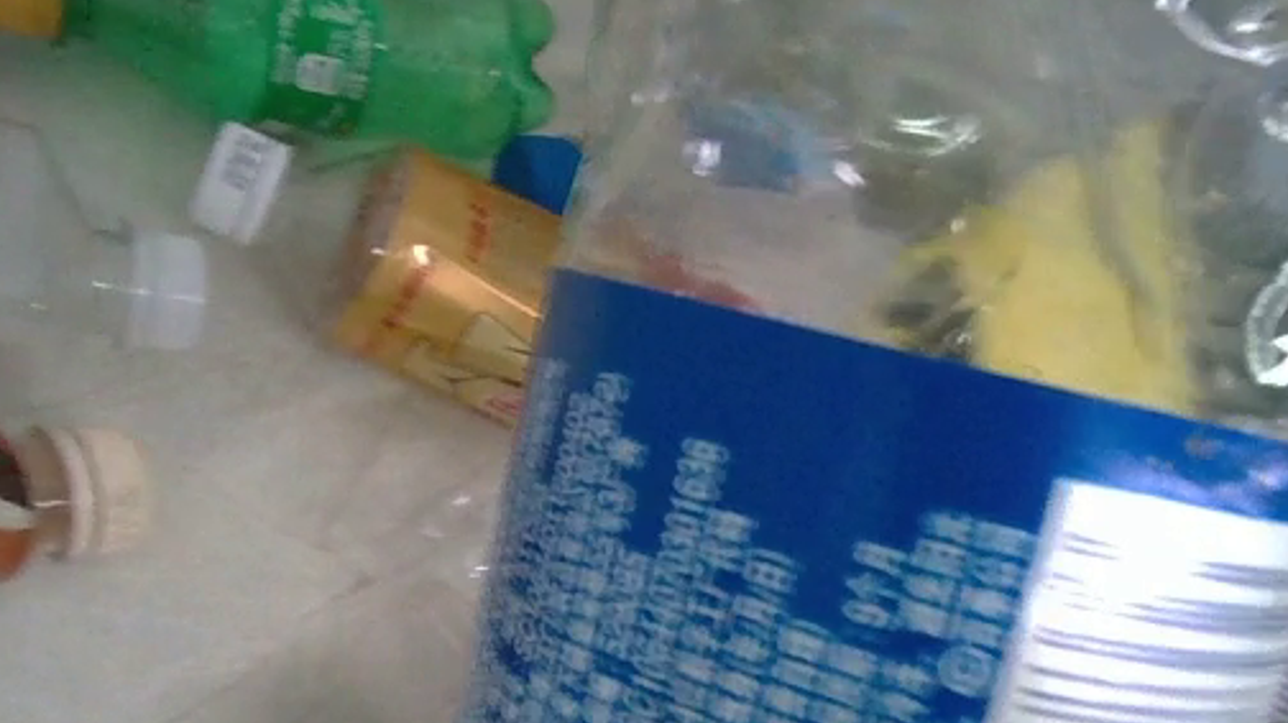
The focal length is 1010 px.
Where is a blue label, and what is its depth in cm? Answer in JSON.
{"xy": [880, 668], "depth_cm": 5.5}
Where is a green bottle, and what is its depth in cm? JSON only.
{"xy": [272, 16], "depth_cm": 27.3}
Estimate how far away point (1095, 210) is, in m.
0.061
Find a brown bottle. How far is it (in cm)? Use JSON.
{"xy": [62, 494], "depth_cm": 22.9}
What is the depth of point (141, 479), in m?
0.244
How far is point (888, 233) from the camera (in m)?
0.062
